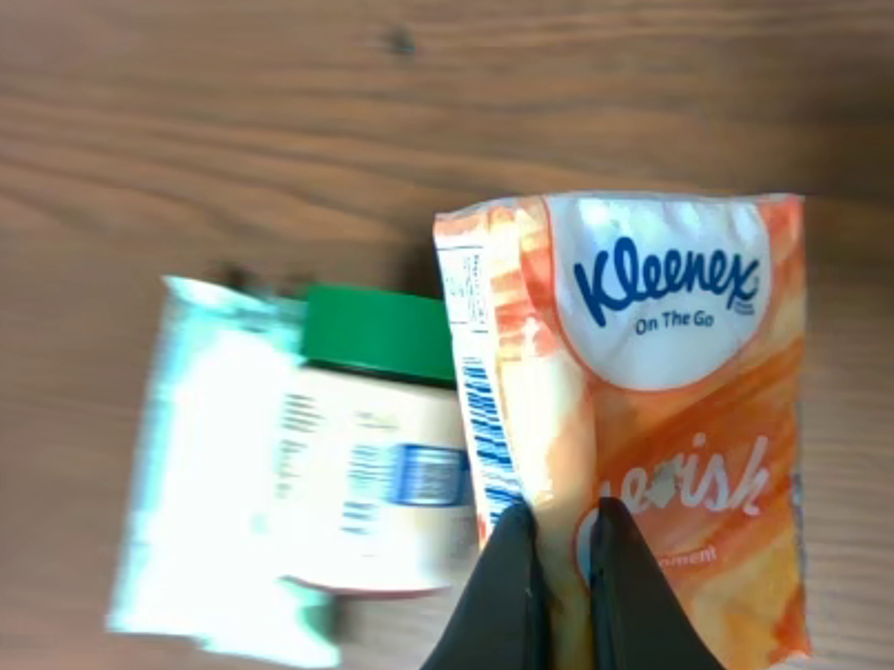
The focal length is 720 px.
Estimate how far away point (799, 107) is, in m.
0.239
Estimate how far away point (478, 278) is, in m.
0.093
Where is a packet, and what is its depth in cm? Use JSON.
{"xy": [624, 293], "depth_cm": 9.3}
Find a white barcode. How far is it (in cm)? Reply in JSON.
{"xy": [484, 422], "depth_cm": 9.5}
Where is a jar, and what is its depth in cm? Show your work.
Pixel: (371, 518)
Edge pixels: (366, 592), (398, 294)
Span in pixels = √((398 − 366)² + (592 − 294)²) = 300 px
True span ≈ 8.1 cm
Distance from the camera = focal length × true span ÷ span in pixels = 720 × 8.1 ÷ 300 = 19.4 cm
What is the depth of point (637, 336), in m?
0.094
